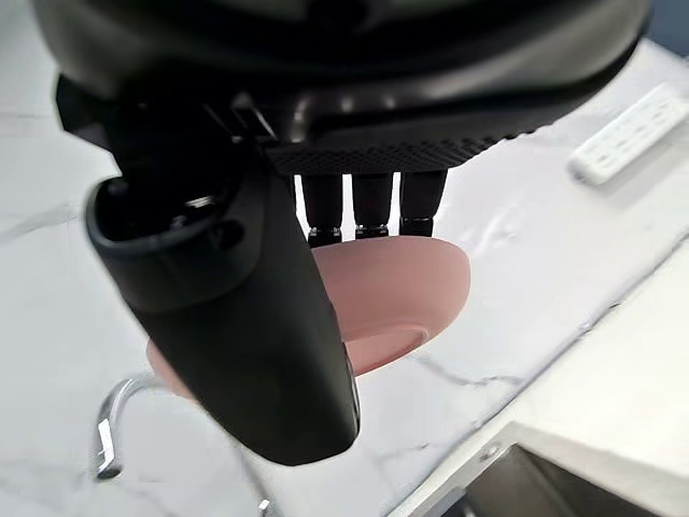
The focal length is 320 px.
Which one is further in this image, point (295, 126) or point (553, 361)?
point (553, 361)

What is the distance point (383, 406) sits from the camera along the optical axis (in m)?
0.50

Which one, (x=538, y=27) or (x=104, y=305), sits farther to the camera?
(x=104, y=305)

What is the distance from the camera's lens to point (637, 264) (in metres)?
0.49

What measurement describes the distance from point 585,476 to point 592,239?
42.7 cm

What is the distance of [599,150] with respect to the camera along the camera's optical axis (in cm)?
54.5

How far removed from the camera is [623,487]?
0.16 metres

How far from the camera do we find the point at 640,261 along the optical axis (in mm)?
495

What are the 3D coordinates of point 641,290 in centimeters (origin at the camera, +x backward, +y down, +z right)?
(-46.2, 3.9, 42.0)

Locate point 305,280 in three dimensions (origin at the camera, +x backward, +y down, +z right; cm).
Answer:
(-6.3, 0.3, -0.9)

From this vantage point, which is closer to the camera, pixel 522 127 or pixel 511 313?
pixel 522 127

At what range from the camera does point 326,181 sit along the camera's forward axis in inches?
4.59

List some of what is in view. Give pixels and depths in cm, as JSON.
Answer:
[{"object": "plate", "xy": [404, 289], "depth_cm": 10.4}]

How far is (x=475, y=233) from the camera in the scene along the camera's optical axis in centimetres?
55.7

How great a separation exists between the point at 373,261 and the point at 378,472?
48.3cm

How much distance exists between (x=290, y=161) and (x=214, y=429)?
590mm

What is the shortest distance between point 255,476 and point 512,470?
379mm

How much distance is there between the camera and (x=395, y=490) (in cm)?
46.0
